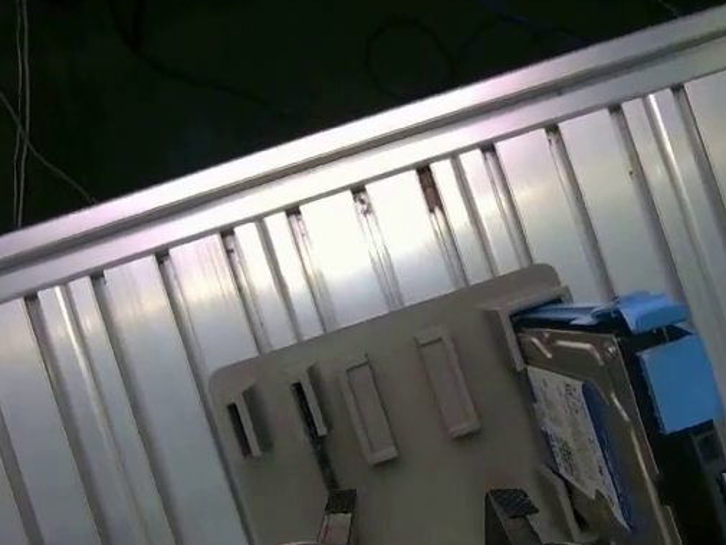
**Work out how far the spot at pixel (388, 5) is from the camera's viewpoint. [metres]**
1.195

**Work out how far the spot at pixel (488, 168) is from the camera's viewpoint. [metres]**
0.339

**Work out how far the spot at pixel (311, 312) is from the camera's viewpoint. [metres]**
0.332

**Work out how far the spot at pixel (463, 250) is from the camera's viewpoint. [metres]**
0.331

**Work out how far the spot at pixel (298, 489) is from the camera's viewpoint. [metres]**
0.317

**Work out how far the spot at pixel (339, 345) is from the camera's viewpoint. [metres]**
0.322

